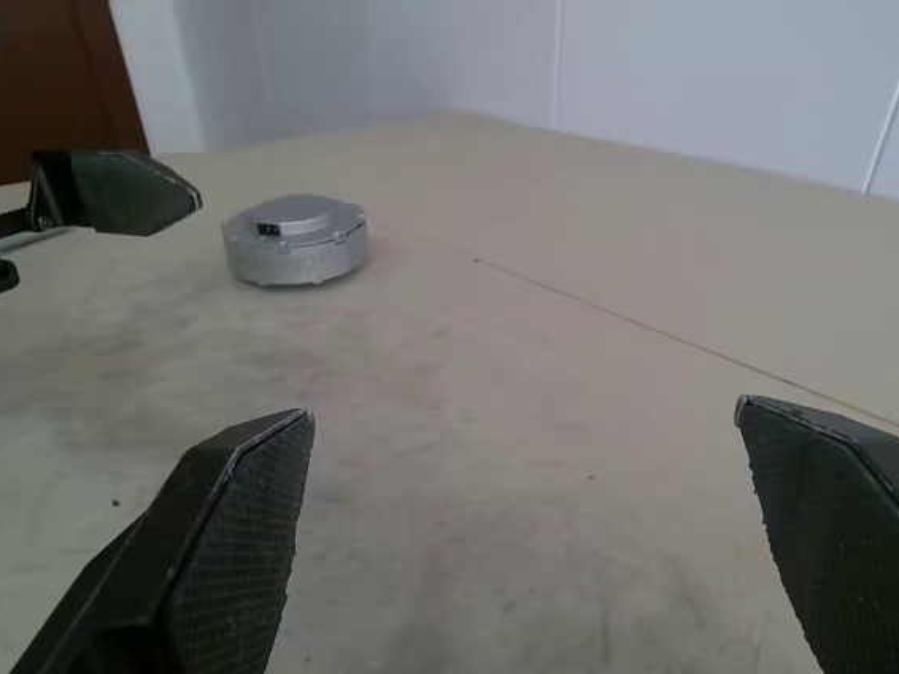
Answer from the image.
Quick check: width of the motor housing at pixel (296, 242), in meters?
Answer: 0.089 m or so.
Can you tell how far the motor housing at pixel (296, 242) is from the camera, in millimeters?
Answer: Approximately 386 mm.
